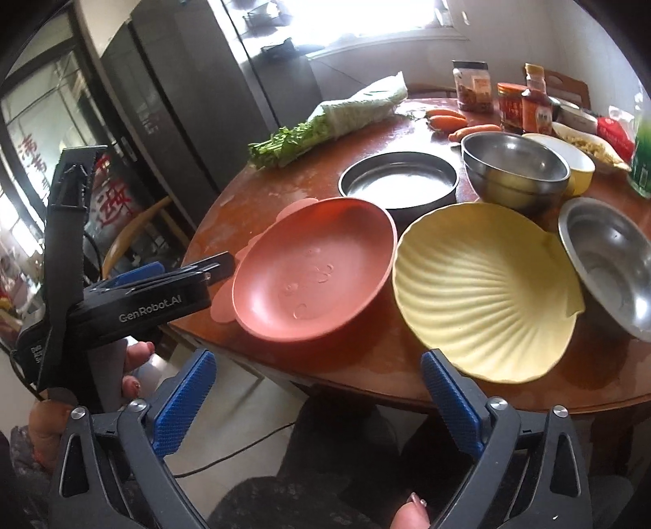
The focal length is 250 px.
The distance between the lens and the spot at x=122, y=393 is 11.5cm.
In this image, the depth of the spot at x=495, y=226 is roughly 17.3cm.
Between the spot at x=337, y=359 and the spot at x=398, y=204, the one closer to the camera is the spot at x=337, y=359.
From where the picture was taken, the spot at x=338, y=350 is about 16.9cm away.
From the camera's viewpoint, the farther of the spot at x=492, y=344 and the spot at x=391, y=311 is the spot at x=391, y=311.
